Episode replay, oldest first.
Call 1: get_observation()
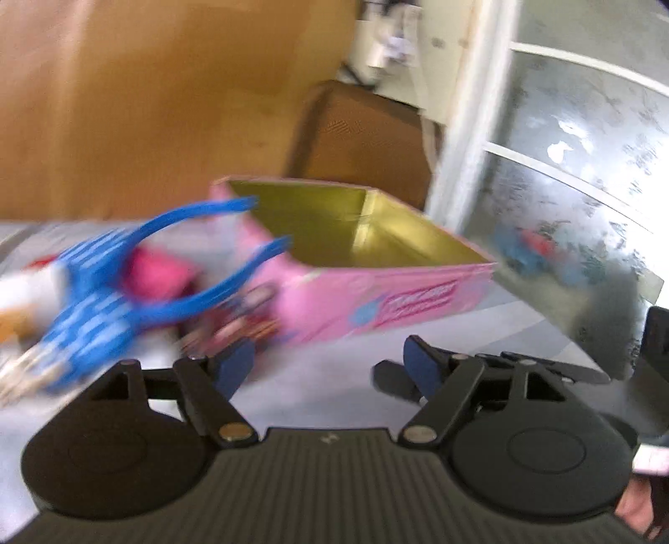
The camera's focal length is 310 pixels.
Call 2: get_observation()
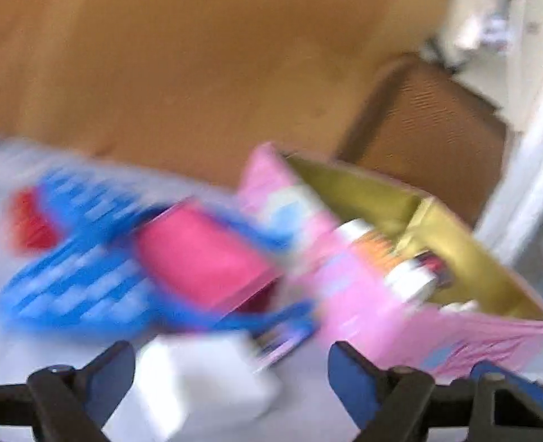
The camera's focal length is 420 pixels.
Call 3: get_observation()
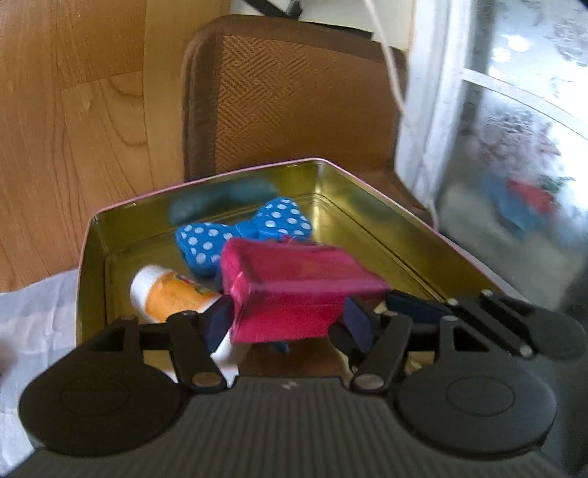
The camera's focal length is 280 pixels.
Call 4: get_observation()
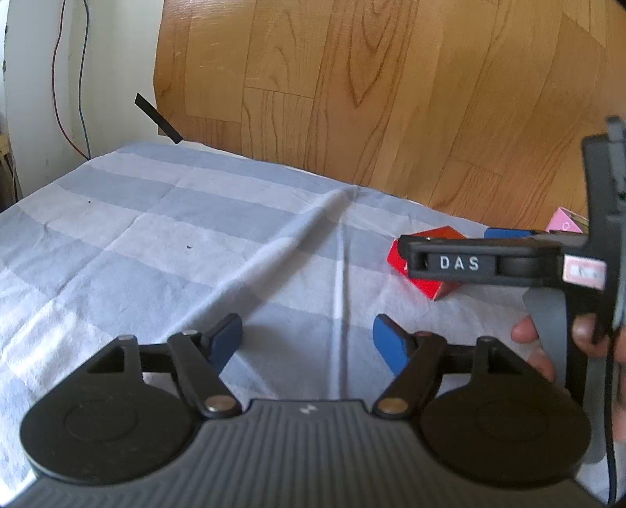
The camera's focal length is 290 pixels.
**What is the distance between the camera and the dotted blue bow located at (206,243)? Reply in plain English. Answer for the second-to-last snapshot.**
Approximately 293 mm.

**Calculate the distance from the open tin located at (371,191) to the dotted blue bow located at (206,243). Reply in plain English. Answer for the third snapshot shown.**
roughly 196 mm

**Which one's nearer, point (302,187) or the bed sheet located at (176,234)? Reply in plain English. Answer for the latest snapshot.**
The closer one is the bed sheet located at (176,234).

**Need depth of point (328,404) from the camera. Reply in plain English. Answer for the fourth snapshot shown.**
Close to 61 mm.

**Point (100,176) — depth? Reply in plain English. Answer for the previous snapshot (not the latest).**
That's 248 mm.

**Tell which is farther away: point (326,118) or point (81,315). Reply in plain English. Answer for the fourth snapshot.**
Point (326,118) is the more distant one.

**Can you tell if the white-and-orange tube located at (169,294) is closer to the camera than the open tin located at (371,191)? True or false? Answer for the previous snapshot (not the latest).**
true

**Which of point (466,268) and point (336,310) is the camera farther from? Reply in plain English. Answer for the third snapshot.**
Probably point (466,268).

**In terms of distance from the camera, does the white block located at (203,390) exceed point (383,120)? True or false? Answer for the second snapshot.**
false

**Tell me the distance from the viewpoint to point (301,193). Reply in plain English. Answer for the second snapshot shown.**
Maybe 384 mm.

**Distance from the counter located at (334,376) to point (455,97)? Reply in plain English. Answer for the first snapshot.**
699 mm or so.

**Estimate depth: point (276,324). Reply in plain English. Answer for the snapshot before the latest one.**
Depth: 149 mm.

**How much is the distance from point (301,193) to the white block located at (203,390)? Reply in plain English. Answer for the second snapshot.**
I'd say 229 mm.

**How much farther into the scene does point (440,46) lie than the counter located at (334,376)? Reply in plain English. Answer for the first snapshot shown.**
291 mm behind.

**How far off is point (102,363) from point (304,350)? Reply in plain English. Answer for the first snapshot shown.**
I get 165 mm.

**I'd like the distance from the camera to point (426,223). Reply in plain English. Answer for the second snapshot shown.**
Somewhere near 634 mm.

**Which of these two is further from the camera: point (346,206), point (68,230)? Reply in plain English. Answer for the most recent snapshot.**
Farther: point (346,206)

